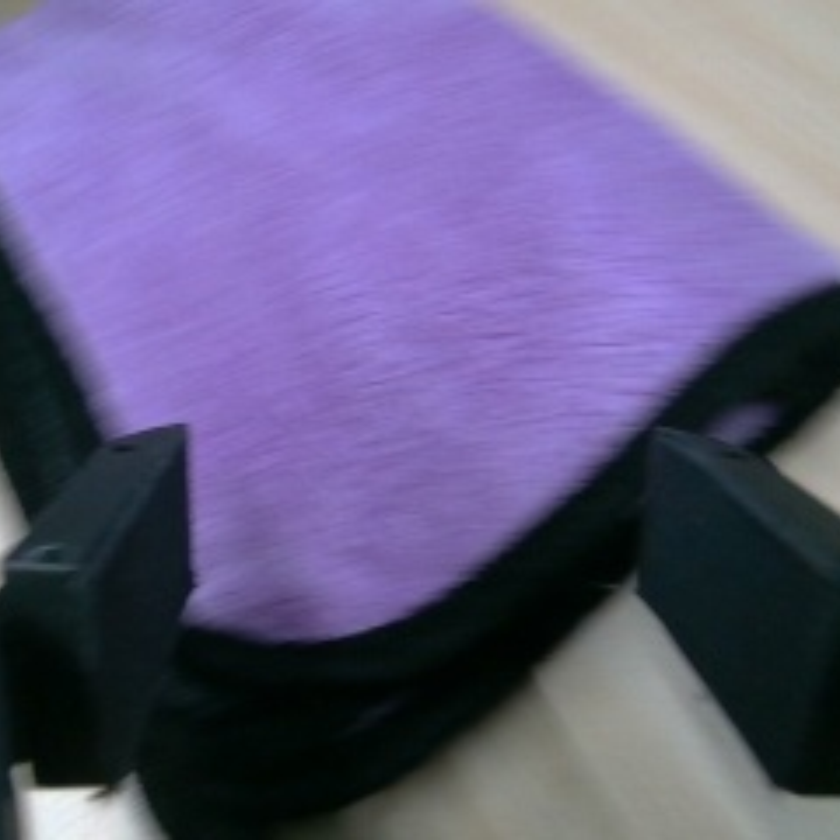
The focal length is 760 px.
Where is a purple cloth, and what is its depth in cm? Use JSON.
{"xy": [386, 260], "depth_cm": 16.4}
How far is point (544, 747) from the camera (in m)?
0.12
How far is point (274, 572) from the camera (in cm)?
11.8
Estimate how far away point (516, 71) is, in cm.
18.7
